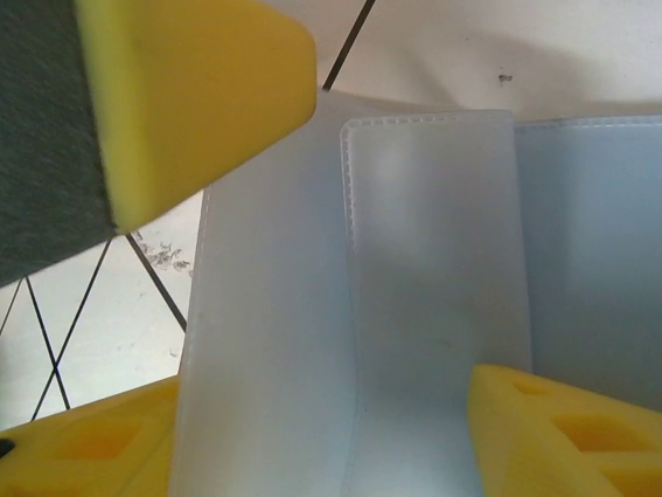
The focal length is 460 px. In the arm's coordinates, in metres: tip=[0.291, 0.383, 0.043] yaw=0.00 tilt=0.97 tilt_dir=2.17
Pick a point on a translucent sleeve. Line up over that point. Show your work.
Translucent sleeve: at (430, 288)
Going straight down, the gripper lands at: (378, 388)
Offset right in the image ~ 0.013 m
Offset up in the image ~ 0.022 m
Image right, in the arm's axes = (cos(yaw), sin(yaw)) = (cos(0.00), sin(0.00)) = (1.000, 0.000)
Image up, in the arm's axes = (-sin(yaw), cos(yaw)) = (0.000, 1.000)
Move = offset right * image right + offset up * image up = 0.013 * (1.000, 0.000) + 0.022 * (0.000, 1.000) = (0.013, 0.022) m
New position = tip + move = (0.291, 0.383) + (0.013, 0.022) = (0.304, 0.405) m
Length of the move = sqrt(0.013**2 + 0.022**2) = 0.026 m
Lined up before moving (within 0.02 m)? 0.026 >= 0.02, so no
